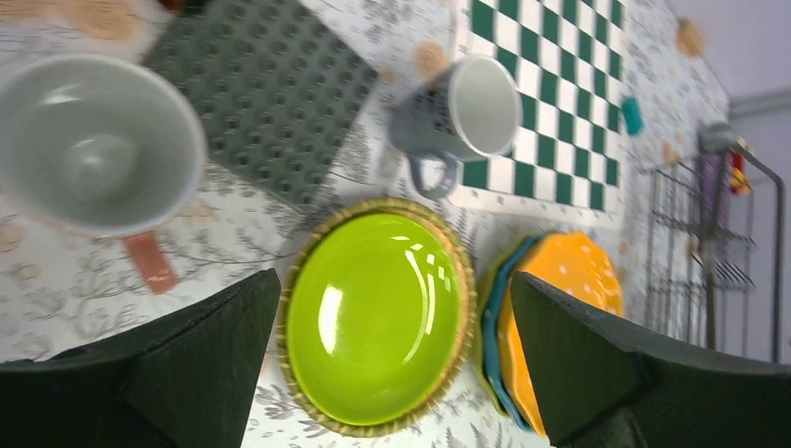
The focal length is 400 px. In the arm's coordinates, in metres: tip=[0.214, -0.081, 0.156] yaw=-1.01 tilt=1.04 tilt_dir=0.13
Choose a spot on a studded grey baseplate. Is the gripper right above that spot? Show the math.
Studded grey baseplate: at (272, 79)
Going straight down, the gripper lands at: (265, 260)
Error right in the picture ≈ -0.001 m
Error up in the picture ≈ 0.120 m
Picture right, in the arm's axes = (cos(yaw), sin(yaw)) = (cos(-1.01), sin(-1.01)) = (0.532, -0.847)
Picture up, in the arm's axes = (-sin(yaw), cos(yaw)) = (0.847, 0.532)
Move = error right × picture right + error up × picture up = -0.001 × (0.532, -0.847) + 0.120 × (0.847, 0.532) = (0.101, 0.065) m
Goal = tip + move = (0.214, -0.081) + (0.101, 0.065) = (0.315, -0.016) m
Length of the move = √(0.101² + 0.065²) = 0.120 m
Lined up (within 0.02 m)? 0.120 ≥ 0.02, so no
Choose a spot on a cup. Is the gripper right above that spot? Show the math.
Cup: at (454, 125)
Going straight down, the gripper lands at: (265, 260)
Error right in the picture ≈ 0.090 m
Error up in the picture ≈ 0.087 m
Picture right, in the arm's axes = (cos(yaw), sin(yaw)) = (cos(-1.01), sin(-1.01)) = (0.532, -0.847)
Picture up, in the arm's axes = (-sin(yaw), cos(yaw)) = (0.847, 0.532)
Move = error right × picture right + error up × picture up = 0.090 × (0.532, -0.847) + 0.087 × (0.847, 0.532) = (0.122, -0.030) m
Goal = tip + move = (0.214, -0.081) + (0.122, -0.030) = (0.336, -0.111) m
Length of the move = √(0.122² + (-0.030)²) = 0.126 m
Lined up (within 0.02 m)? 0.126 ≥ 0.02, so no
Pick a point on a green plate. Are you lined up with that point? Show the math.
Green plate: at (371, 324)
Going straight down, the gripper lands at: (265, 260)
Error right in the picture ≈ 0.076 m
Error up in the picture ≈ -0.049 m
Picture right, in the arm's axes = (cos(yaw), sin(yaw)) = (cos(-1.01), sin(-1.01)) = (0.532, -0.847)
Picture up, in the arm's axes = (-sin(yaw), cos(yaw)) = (0.847, 0.532)
Move = error right × picture right + error up × picture up = 0.076 × (0.532, -0.847) + (-0.049) × (0.847, 0.532) = (-0.001, -0.090) m
Goal = tip + move = (0.214, -0.081) + (-0.001, -0.090) = (0.213, -0.171) m
Length of the move = √((-0.001)² + (-0.090)²) = 0.090 m
Lined up (within 0.02 m)? 0.090 ≥ 0.02, so no
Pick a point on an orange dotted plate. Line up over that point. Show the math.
Orange dotted plate: at (569, 261)
Going straight down, the gripper lands at: (265, 260)
Error right in the picture ≈ 0.292 m
Error up in the picture ≈ -0.007 m
Picture right, in the arm's axes = (cos(yaw), sin(yaw)) = (cos(-1.01), sin(-1.01)) = (0.532, -0.847)
Picture up, in the arm's axes = (-sin(yaw), cos(yaw)) = (0.847, 0.532)
Move = error right × picture right + error up × picture up = 0.292 × (0.532, -0.847) + (-0.007) × (0.847, 0.532) = (0.149, -0.251) m
Goal = tip + move = (0.214, -0.081) + (0.149, -0.251) = (0.363, -0.332) m
Length of the move = √(0.149² + (-0.251)²) = 0.292 m
Lined up already (within 0.02 m)? 0.292 ≥ 0.02, so no
